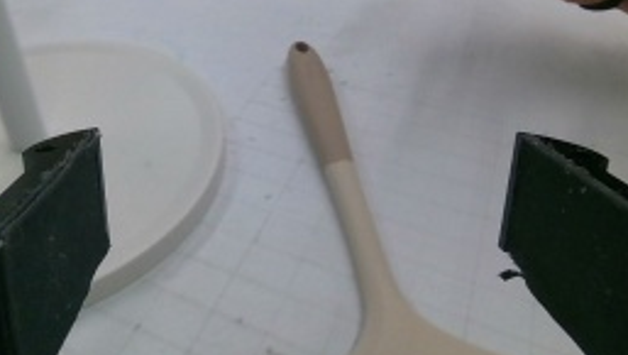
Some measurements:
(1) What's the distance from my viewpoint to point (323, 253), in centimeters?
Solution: 24.4 cm
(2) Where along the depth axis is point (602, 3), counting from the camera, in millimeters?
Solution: 330 mm
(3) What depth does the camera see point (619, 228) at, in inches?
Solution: 3.1 in
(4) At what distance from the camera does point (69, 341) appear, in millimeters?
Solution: 203 mm
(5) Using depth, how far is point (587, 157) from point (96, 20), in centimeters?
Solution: 37.7 cm
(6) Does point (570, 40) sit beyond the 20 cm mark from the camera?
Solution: yes
